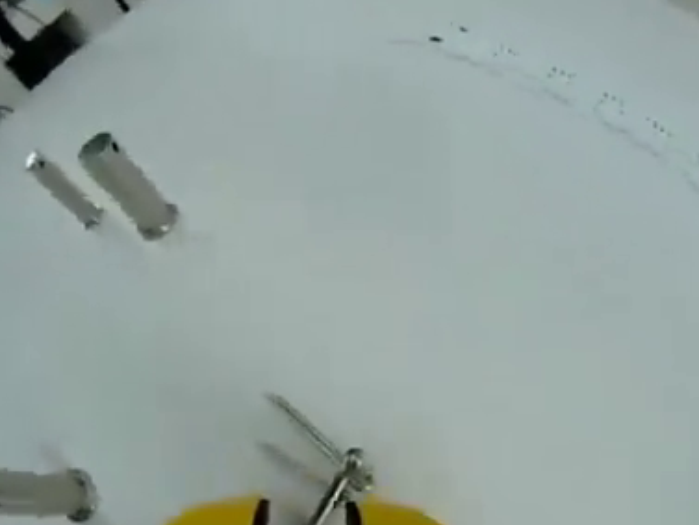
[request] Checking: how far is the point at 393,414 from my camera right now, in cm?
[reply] approx. 14.1 cm
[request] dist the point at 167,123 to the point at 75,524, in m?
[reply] approx. 0.262 m
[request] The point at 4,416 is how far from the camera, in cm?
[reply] approx. 14.9 cm
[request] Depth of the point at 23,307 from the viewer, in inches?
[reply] approx. 7.4 in
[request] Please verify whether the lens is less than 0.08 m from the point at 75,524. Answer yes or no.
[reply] no
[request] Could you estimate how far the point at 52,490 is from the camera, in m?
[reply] approx. 0.106 m
